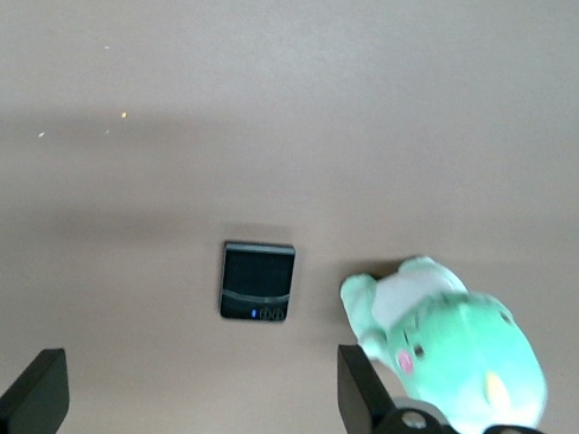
(1) Give the along-axis distance from the fingertip plane to the green plush toy. Roughly is fine. Answer in a sentence.
Solution: The along-axis distance from the fingertips to the green plush toy works out to 15 centimetres.
(2) Which way is the green plush toy from the fingertips, left or right, and how far? Roughly is fine. Answer in a sentence.
Solution: The horizontal offset in the image from the tool tip to the green plush toy is 17 centimetres right.
